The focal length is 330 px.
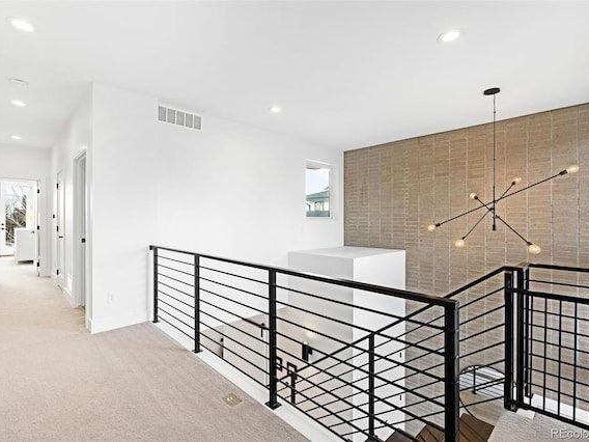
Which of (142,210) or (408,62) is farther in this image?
(142,210)

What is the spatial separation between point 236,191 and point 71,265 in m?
2.57

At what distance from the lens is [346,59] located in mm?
2949

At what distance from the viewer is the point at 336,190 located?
6.76 meters

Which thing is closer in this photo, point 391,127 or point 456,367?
point 456,367

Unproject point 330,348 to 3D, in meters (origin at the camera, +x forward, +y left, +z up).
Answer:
(5.53, -0.60, -2.14)

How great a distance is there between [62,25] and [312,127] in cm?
340

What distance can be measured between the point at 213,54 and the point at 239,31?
441mm

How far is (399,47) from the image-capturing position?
2.74 meters

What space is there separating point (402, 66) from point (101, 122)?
10.2 ft

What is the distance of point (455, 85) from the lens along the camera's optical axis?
3.56m

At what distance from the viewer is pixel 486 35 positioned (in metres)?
2.59

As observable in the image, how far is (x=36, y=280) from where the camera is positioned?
6.04 metres

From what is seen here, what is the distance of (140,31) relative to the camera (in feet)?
8.06

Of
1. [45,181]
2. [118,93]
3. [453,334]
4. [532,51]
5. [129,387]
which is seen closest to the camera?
[453,334]

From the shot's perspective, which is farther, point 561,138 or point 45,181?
point 45,181

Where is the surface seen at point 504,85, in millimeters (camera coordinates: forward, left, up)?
(3576, -2257, 1458)

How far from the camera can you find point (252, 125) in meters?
5.00

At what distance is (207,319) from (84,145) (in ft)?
8.80

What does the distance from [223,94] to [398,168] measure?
358 cm

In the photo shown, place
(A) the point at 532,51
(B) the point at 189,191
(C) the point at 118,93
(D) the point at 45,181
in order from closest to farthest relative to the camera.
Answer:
(A) the point at 532,51, (C) the point at 118,93, (B) the point at 189,191, (D) the point at 45,181

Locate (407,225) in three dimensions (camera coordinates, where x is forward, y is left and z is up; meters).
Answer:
(5.93, -2.02, -0.08)

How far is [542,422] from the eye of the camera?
215cm
